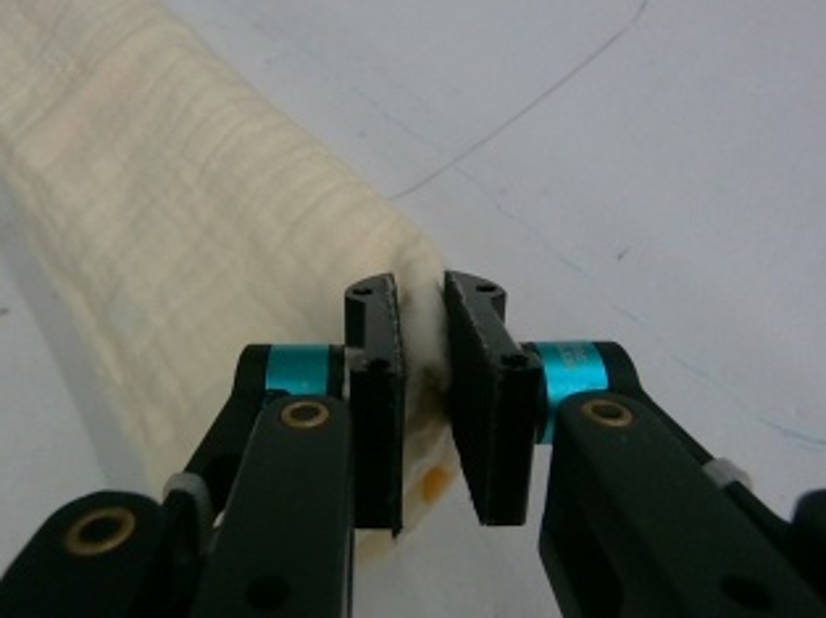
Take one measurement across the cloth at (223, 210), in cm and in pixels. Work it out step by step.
Real size ≈ 8.9 cm
Edge pixels: (65, 299), (327, 152)
Size in the image = √((327 − 65)² + (299 − 152)²) = 300 px
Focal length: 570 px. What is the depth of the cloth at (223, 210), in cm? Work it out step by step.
Depth = focal length × real size ÷ size in the image = 570 × 8.9 ÷ 300 = 16.9 cm
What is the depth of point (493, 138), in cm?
17.7
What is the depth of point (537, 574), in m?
0.12
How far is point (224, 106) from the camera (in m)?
0.17
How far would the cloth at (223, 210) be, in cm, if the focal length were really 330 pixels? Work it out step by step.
Depth = focal length × real size ÷ size in the image = 330 × 8.9 ÷ 300 = 9.8 cm
